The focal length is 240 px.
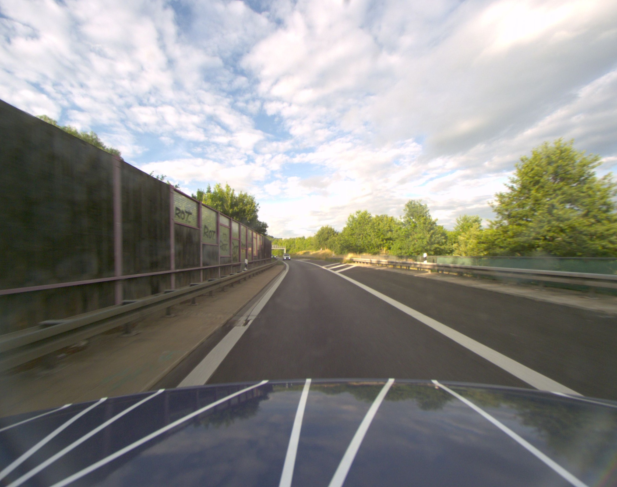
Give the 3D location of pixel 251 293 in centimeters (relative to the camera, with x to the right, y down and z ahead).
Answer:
(-238, 209, 1011)

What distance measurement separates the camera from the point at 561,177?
11960 mm

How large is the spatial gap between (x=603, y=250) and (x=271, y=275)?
55.8 feet

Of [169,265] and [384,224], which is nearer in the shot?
[169,265]

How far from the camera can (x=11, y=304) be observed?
2987 mm

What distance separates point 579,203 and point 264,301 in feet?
47.7

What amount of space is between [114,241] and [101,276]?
0.72m

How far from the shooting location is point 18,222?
3.20 meters

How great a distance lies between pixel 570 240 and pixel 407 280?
7900 mm

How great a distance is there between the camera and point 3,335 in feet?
9.74

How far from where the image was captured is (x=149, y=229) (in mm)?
5909

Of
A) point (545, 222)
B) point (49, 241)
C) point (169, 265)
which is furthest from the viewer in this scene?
point (545, 222)

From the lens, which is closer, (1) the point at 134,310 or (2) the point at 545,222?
(1) the point at 134,310

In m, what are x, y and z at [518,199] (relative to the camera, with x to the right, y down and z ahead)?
(10.82, -2.22, 12.74)

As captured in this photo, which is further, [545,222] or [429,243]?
[429,243]

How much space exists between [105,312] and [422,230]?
104 feet

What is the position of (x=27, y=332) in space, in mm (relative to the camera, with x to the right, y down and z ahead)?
(-3763, 1193, 3226)

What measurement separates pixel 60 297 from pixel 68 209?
4.46ft

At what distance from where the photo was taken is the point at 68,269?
3.85 meters

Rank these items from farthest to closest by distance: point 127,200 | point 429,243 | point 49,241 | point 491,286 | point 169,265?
point 429,243
point 491,286
point 169,265
point 127,200
point 49,241

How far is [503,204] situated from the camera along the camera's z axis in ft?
40.8

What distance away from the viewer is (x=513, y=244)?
12.4 metres

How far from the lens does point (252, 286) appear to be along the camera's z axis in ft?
39.9
